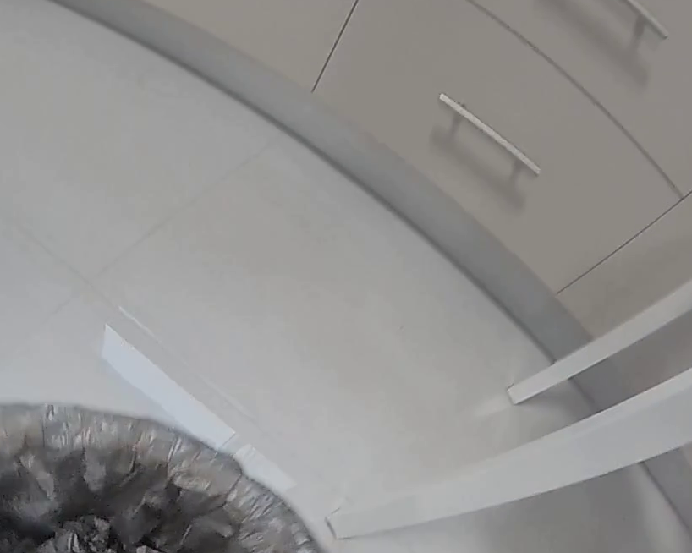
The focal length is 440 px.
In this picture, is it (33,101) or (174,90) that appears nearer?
(33,101)

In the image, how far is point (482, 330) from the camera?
71.8cm

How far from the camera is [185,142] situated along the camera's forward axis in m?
0.631

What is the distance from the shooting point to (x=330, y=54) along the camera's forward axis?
1.999ft

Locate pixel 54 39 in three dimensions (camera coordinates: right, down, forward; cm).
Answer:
(-48.5, -47.0, 65.7)

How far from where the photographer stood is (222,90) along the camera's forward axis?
760 mm

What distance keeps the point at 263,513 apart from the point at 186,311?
352mm

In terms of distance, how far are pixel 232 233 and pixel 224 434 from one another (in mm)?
269

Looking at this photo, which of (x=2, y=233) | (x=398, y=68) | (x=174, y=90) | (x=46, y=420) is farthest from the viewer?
(x=174, y=90)

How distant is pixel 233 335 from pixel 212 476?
0.339 m

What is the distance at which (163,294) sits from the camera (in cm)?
46.2

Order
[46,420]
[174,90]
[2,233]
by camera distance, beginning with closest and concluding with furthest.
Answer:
[46,420]
[2,233]
[174,90]

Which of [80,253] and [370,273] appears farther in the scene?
[370,273]

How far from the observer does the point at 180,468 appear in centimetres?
14.4

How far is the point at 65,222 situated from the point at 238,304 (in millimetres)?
232

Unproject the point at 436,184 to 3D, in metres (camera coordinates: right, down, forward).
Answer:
(0.132, -0.131, 0.662)

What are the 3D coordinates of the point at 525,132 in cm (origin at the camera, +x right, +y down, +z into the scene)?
(23.1, -18.2, 57.2)

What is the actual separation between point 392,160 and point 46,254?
0.527 m

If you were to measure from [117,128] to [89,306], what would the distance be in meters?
0.315

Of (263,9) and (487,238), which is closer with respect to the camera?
(263,9)

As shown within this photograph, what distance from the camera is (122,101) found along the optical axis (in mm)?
625

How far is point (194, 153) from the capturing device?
2.051 feet

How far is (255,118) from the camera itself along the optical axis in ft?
2.459
